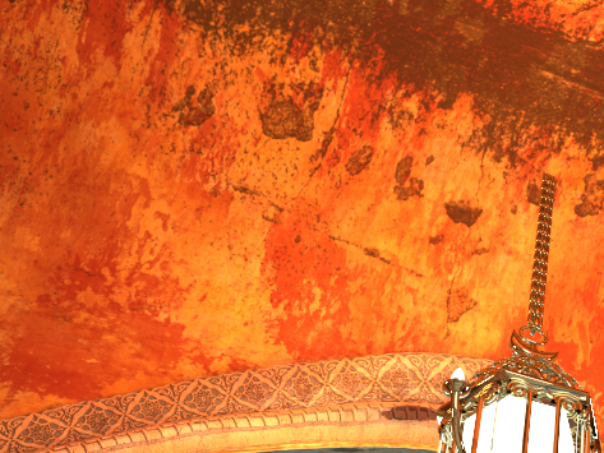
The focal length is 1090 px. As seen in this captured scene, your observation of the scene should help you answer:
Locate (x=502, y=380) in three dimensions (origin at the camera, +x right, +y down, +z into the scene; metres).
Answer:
(0.56, 0.43, 3.03)

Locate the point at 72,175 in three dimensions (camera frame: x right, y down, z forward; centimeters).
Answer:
(-87, -18, 462)

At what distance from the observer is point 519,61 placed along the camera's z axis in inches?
166

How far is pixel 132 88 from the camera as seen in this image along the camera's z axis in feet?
15.1

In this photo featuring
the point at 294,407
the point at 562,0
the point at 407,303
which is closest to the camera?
the point at 562,0

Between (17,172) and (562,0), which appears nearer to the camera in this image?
(562,0)

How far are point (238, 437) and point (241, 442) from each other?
0.10 feet

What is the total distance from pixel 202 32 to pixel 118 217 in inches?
30.9

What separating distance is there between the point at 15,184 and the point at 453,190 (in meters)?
1.68

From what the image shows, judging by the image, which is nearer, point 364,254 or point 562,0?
point 562,0

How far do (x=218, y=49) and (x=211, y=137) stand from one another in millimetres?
346

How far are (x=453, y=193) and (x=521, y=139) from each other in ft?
1.17

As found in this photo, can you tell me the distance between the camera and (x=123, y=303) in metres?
4.46

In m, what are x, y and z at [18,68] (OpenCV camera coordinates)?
(-1.06, -0.59, 4.65)

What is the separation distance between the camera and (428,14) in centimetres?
416

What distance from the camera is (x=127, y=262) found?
452 centimetres

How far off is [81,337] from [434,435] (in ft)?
4.54

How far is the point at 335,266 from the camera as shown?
179 inches

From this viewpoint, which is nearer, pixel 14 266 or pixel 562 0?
pixel 562 0

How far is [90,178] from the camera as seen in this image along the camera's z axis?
4616mm

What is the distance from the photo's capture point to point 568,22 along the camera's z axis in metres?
3.94

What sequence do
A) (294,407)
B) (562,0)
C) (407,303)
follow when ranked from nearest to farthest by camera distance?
(562,0), (294,407), (407,303)

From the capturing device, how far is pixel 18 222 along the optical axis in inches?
179
